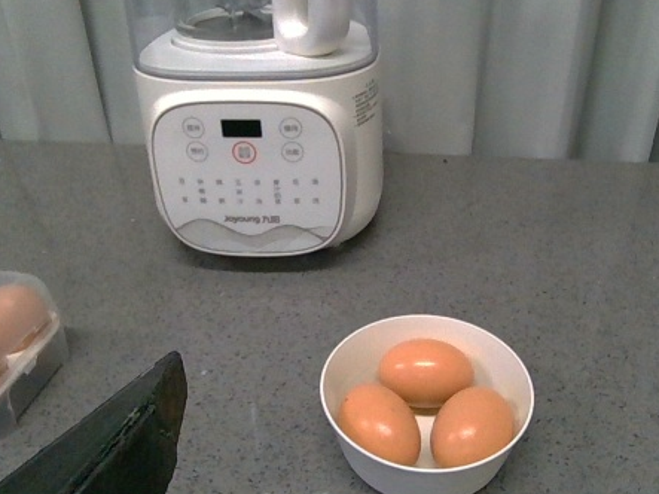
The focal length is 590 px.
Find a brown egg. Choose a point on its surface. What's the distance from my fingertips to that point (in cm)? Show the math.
Where the fingertips would meet: pixel (415, 368), depth ~ 10.0 cm
Brown egg: pixel (375, 417), depth ~ 31.9 cm
Ahead = object depth - fingertip depth = 31.9 - 10.0 = 21.9 cm
Right of the fingertips ~ -0.4 cm
Down from the fingertips ~ 7.6 cm
Total distance = sqrt(ahead**2 + right**2 + down**2) = sqrt(21.9**2 + (-0.4)**2 + 7.6**2) = 23.2 cm
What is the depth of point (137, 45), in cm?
46.7
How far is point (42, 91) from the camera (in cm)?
70.9
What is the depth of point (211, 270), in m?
0.517
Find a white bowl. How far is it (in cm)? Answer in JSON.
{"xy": [421, 484], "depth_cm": 29.8}
